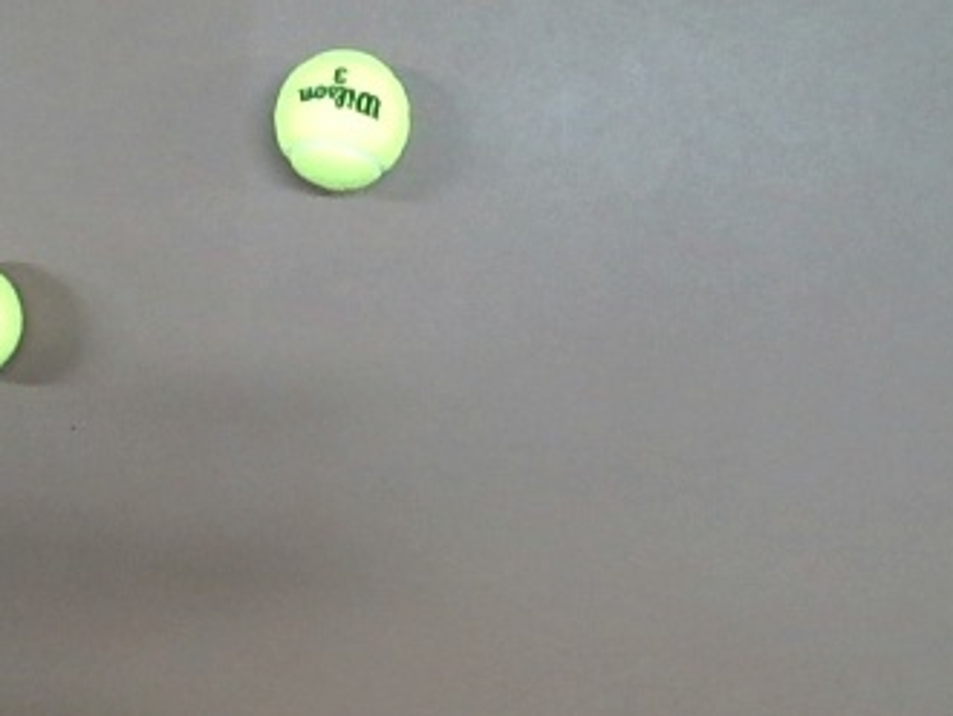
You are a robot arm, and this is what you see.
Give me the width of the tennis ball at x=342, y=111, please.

Around 6.6 cm across.

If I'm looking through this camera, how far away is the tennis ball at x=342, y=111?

54.2 cm or so.

